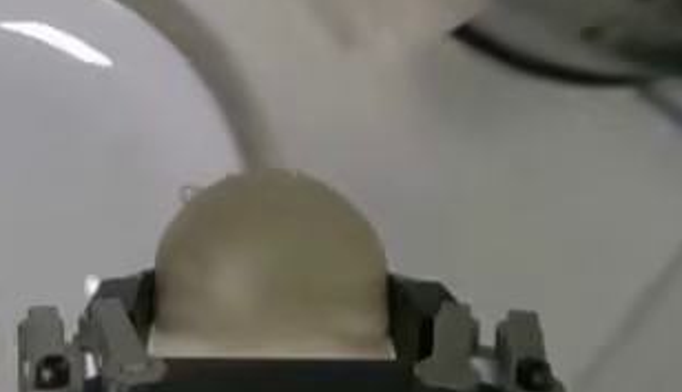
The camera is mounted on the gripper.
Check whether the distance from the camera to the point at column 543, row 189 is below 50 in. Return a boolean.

true

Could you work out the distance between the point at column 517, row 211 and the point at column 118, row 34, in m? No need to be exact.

0.30 m

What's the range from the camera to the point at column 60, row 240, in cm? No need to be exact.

42 cm

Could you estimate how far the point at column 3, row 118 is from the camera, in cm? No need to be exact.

40 cm

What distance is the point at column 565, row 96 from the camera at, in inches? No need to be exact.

21 in

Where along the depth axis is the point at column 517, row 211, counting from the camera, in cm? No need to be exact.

53 cm

